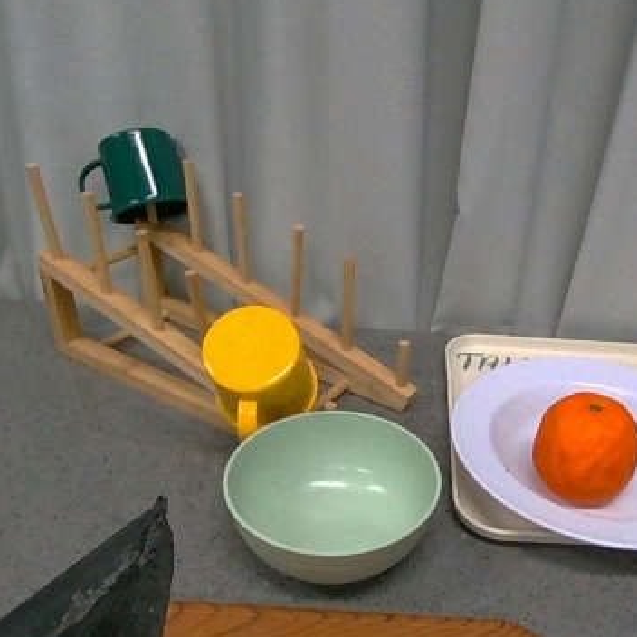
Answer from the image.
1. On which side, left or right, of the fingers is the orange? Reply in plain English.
Hmm, right.
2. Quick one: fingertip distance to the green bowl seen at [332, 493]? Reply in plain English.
roughly 41.3 centimetres
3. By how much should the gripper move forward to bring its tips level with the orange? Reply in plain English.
Still 33.5 centimetres.
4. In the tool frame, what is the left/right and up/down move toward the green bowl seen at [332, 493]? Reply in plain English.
You'd move 5.8 centimetres to the left and 24.0 centimetres down.
